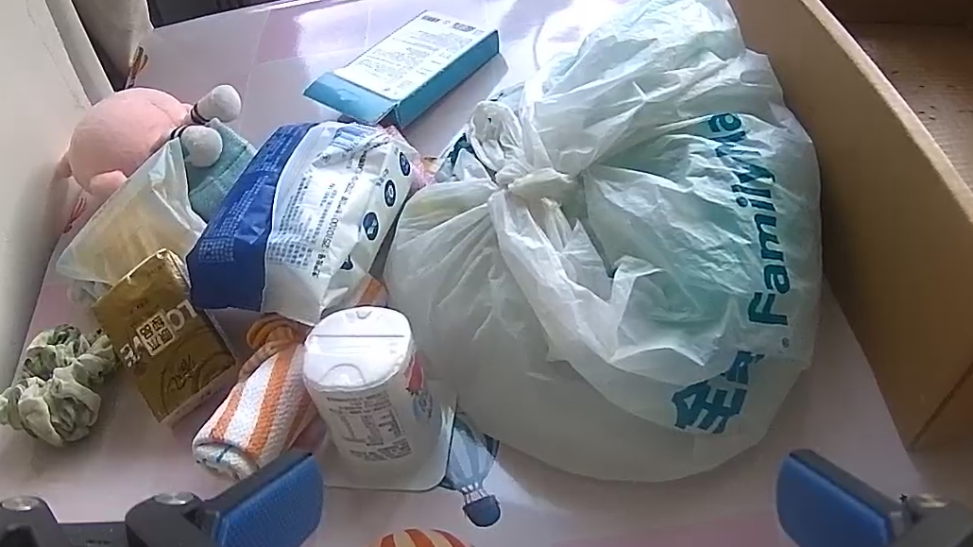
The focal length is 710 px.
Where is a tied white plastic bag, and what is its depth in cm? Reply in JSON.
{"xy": [608, 276], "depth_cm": 28.3}
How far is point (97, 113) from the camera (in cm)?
37.9
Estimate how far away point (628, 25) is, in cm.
32.2
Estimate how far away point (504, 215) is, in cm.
28.5
